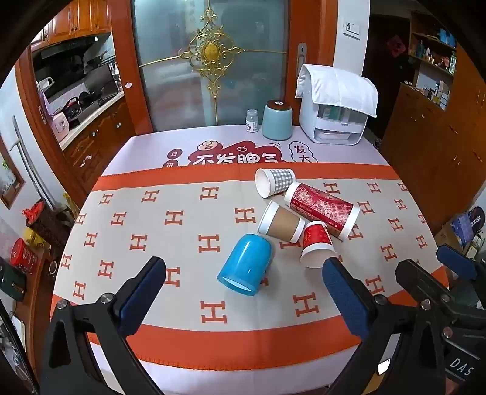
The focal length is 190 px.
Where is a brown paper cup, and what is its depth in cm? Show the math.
Pixel: (281, 222)
Edges: (262, 215), (301, 233)
Size in pixels = sqrt((301 - 262)^2 + (233 - 215)^2) = 43 px
Physical size ≈ 8.8 cm
Depth = focal length * physical size / size in pixels = 190 * 8.8 / 43 = 38.9 cm
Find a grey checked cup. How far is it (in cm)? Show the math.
Pixel: (278, 181)
Edges: (275, 169), (275, 194)
Size in pixels = 194 - 169 = 25 px
Physical size ≈ 6.4 cm
Depth = focal length * physical size / size in pixels = 190 * 6.4 / 25 = 48.6 cm
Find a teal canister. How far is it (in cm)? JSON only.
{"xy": [277, 120], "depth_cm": 61.6}
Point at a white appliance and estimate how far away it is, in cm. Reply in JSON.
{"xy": [334, 118], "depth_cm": 59.8}
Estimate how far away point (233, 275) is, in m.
0.30
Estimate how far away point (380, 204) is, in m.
0.47
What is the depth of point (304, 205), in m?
0.41
